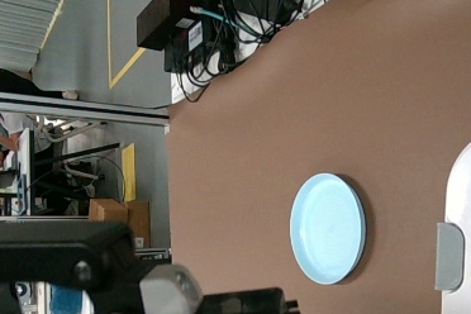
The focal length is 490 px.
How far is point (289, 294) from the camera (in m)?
0.94
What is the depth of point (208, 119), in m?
1.21
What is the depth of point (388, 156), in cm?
73.0
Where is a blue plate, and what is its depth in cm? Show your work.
Position in the image: (328, 219)
Edges: (327, 174), (327, 284)
Size in pixels = 284 - 174 = 110 px
Real size: about 18.4 cm
Distance from the camera = focal length * real size / size in pixels = 490 * 18.4 / 110 = 82.0 cm
